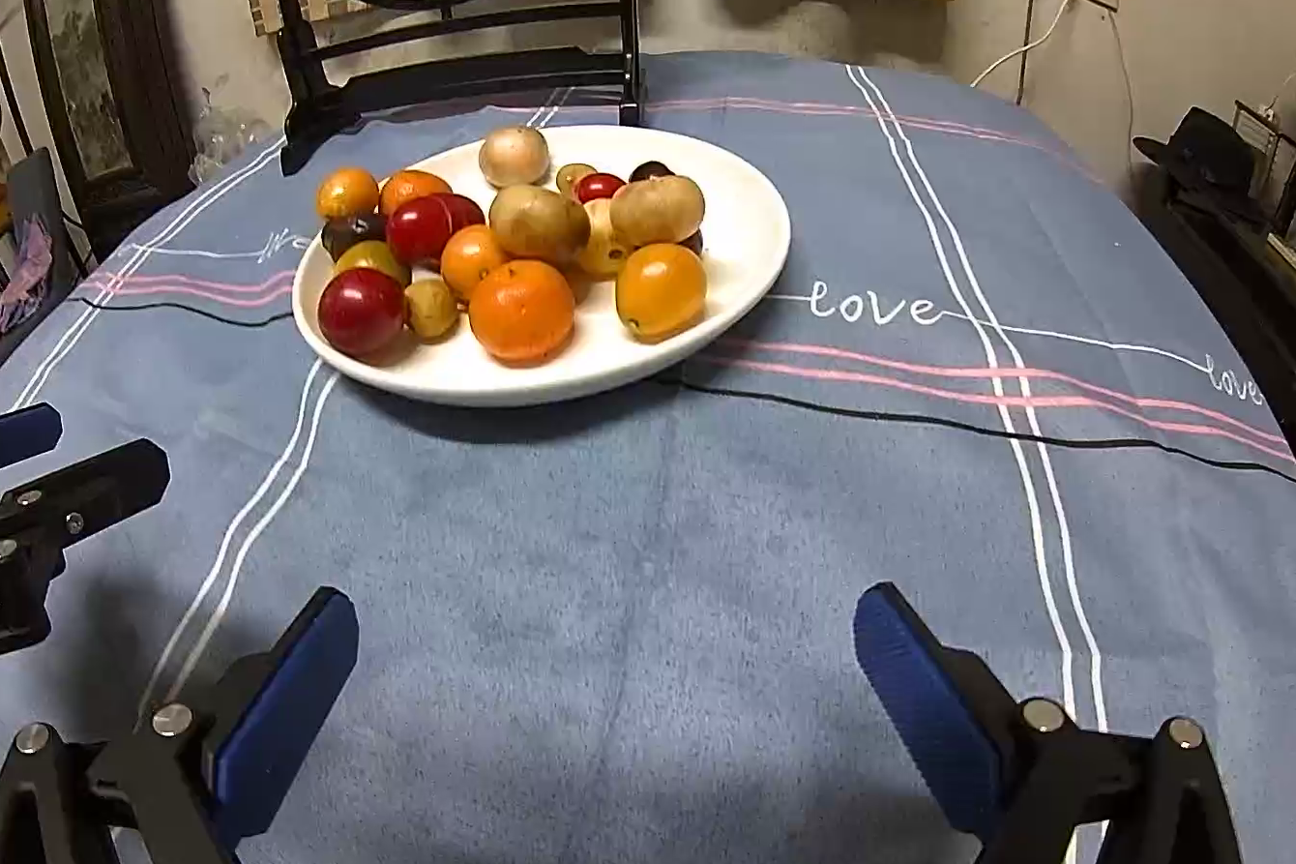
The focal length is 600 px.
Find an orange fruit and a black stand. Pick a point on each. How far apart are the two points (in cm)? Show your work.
Orange fruit: at (523, 303), depth ≈ 23.2 cm
Black stand: at (319, 106), depth ≈ 50.7 cm
Gap across the image ≈ 39.2 cm
Depth gap = 50.7 - 23.2 = 27.5 cm
Distance = sqrt(gap across the image^2 + depth gap^2) = sqrt(39.2^2 + 27.5^2) = 47.9 cm
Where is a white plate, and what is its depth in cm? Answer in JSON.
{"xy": [744, 211], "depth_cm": 29.8}
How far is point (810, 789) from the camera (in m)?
0.13
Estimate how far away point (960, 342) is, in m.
0.24
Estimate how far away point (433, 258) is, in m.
0.27
